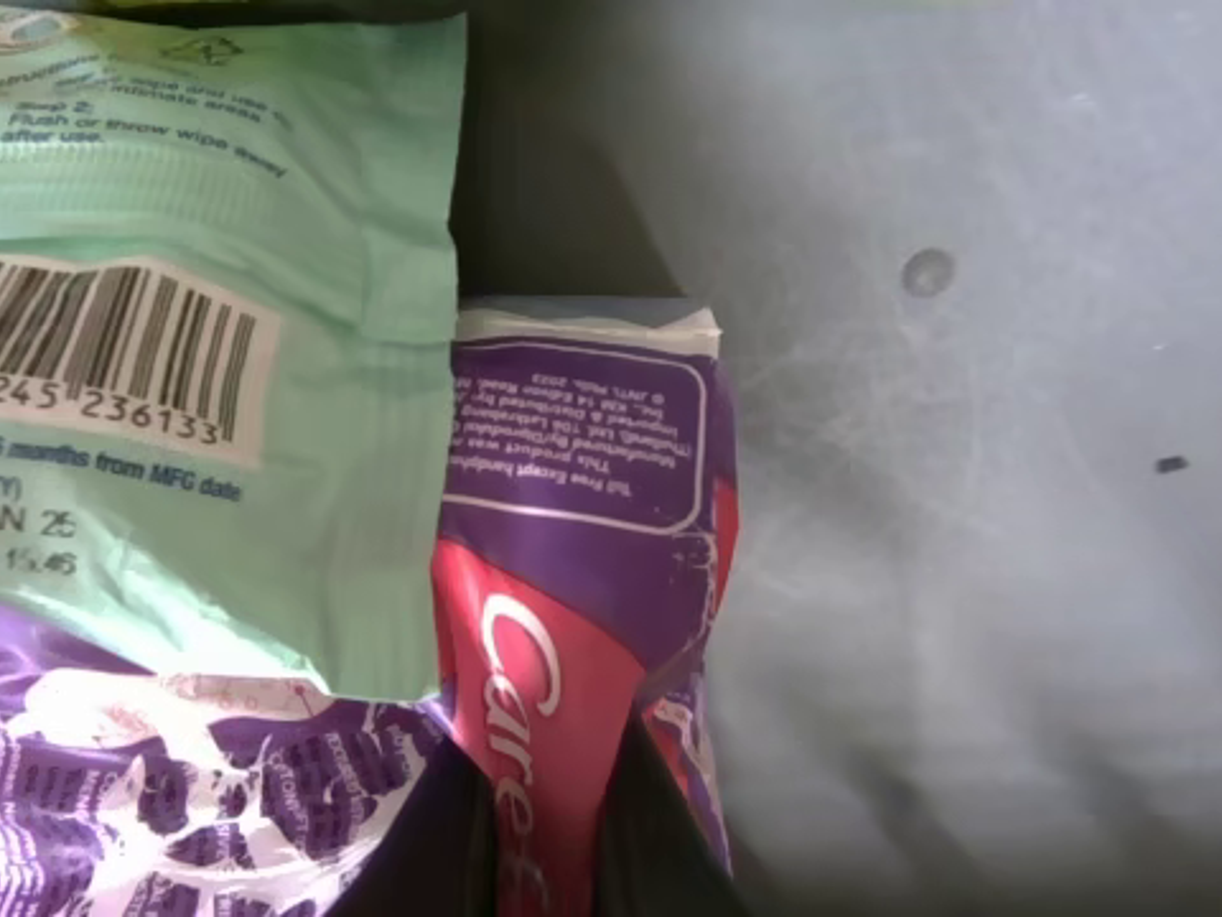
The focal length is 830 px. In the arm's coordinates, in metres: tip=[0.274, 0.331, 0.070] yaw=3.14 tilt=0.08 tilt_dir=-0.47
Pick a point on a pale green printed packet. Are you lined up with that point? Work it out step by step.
Pale green printed packet: at (85, 266)
Where the gripper would land: (544, 547)
Error right in the picture ≈ -0.036 m
Error up in the picture ≈ 0.056 m
Picture right, in the arm's axes = (cos(yaw), sin(yaw)) = (cos(3.14), sin(3.14)) = (-1.000, 0.002)
Picture up, in the arm's axes = (-sin(yaw), cos(yaw)) = (-0.002, -1.000)
Move = error right × picture right + error up × picture up = -0.036 × (-1.000, 0.002) + 0.056 × (-0.002, -1.000) = (0.036, -0.056) m
New position = tip + move = (0.274, 0.331) + (0.036, -0.056) = (0.310, 0.275) m
Length of the move = √(0.036² + (-0.056)²) = 0.067 m
Lined up (within 0.02 m)? 0.067 ≥ 0.02, so no
